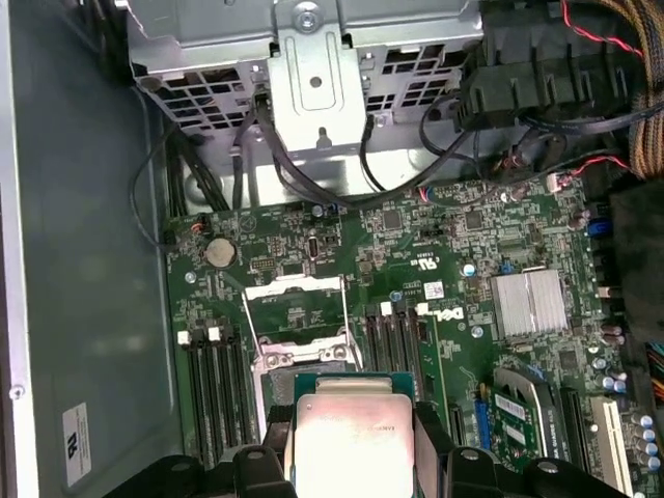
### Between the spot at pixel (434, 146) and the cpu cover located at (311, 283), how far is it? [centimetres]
Best guess: 12.7 centimetres.

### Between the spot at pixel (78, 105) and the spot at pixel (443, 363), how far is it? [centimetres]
Best guess: 26.7 centimetres.

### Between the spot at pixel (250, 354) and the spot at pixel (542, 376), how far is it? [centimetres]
Best guess: 20.2 centimetres.

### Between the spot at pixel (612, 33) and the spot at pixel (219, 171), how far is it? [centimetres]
Best guess: 26.3 centimetres.

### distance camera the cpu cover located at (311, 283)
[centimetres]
Looks like 28.7 centimetres.

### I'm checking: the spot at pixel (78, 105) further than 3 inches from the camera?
Yes.

